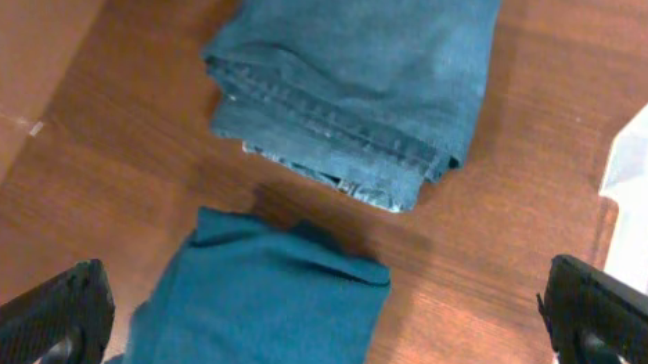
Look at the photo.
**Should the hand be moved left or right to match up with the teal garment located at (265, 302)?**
My answer: left.

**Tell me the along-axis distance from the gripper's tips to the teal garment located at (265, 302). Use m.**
0.196 m in the pointing direction.

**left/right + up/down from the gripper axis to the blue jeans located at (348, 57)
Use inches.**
In the end effector's frame, pointing the fingers straight at the blue jeans located at (348, 57) calls for a shift of 0.6 in right and 2.3 in down.

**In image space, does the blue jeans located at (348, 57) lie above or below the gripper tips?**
In the picture, the blue jeans located at (348, 57) is above the gripper tips.

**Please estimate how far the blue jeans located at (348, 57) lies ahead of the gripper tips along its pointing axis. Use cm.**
The blue jeans located at (348, 57) is 33.5 cm ahead.

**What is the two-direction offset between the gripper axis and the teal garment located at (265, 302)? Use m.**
The in-plane displacement from the gripper axis to the teal garment located at (265, 302) amounts to 0.055 m left and 0.224 m down.

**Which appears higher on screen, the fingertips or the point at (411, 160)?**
In the image, the point at (411, 160) appears higher than the fingertips.

